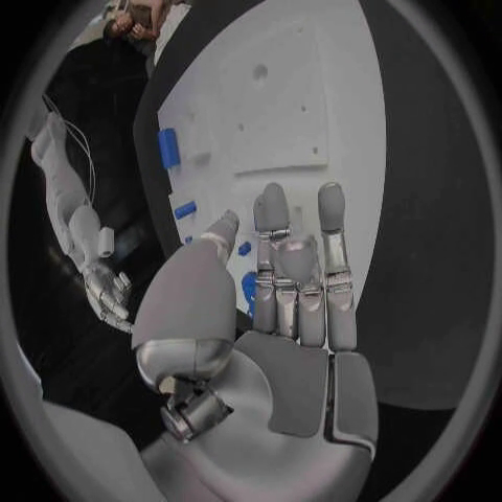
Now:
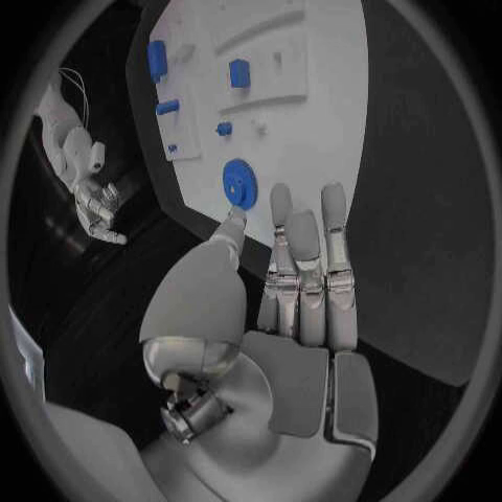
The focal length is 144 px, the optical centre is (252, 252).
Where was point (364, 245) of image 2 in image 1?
[366, 348]
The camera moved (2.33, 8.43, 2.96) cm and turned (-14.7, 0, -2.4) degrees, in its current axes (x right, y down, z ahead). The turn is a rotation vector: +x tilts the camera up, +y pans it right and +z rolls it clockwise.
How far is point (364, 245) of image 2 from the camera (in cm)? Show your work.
In image 1: (366, 348)
Lens distortion: too large to triangulate
Estimated depth ≈ 14.8 cm
